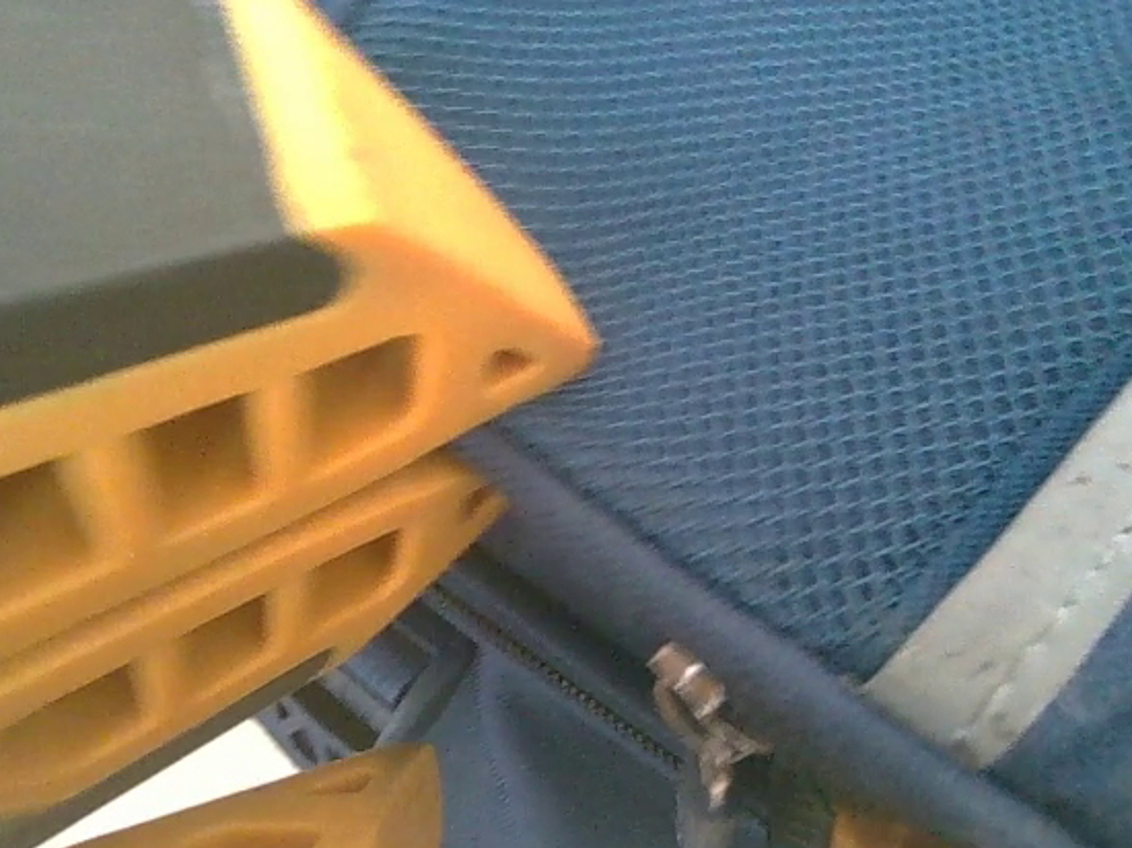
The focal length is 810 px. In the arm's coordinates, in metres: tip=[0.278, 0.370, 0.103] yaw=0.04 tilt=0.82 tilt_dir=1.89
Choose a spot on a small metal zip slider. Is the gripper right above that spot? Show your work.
Small metal zip slider: at (686, 690)
Where the gripper would land: (623, 780)
Gap right in the picture ≈ 0.014 m
Gap up in the picture ≈ 0.008 m
Picture right, in the arm's axes = (cos(yaw), sin(yaw)) = (cos(0.04), sin(0.04)) = (0.999, 0.040)
Picture up, in the arm's axes = (-sin(yaw), cos(yaw)) = (-0.040, 0.999)
Move = gap right × picture right + gap up × picture up = 0.014 × (0.999, 0.040) + 0.008 × (-0.040, 0.999) = (0.014, 0.009) m
New position = tip + move = (0.278, 0.370) + (0.014, 0.009) = (0.292, 0.379) m
Distance to move = √(0.014² + 0.009²) = 0.017 m
Lined up (within 0.02 m)? 0.017 < 0.02, so yes
